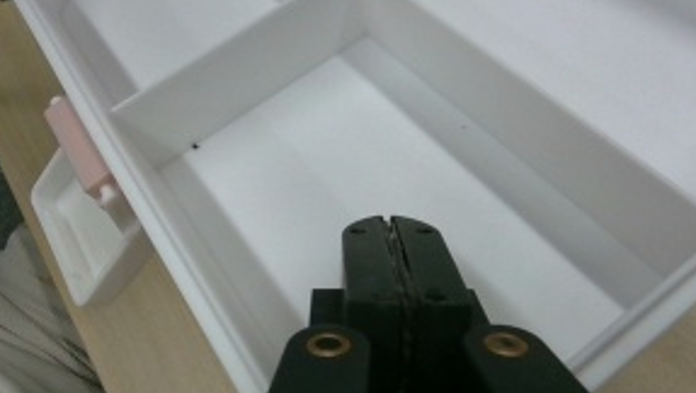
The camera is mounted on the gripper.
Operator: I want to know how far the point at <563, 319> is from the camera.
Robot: Measured from the camera, the point at <563, 319> is 12 cm away.
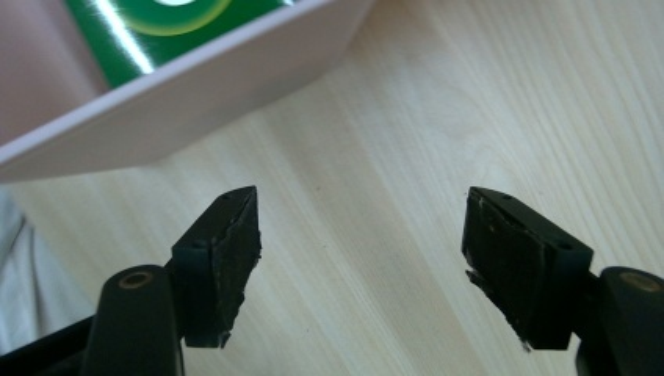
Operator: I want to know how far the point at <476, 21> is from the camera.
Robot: Measured from the camera, the point at <476, 21> is 21 cm away.
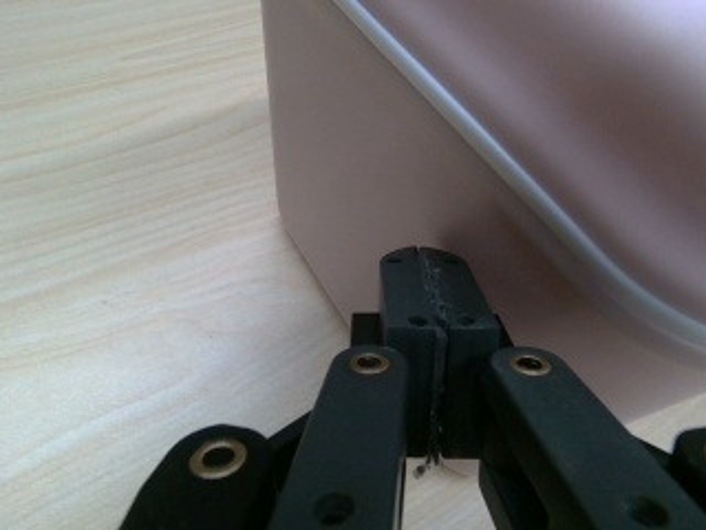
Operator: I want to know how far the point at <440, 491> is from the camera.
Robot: Measured from the camera, the point at <440, 491> is 17 cm away.
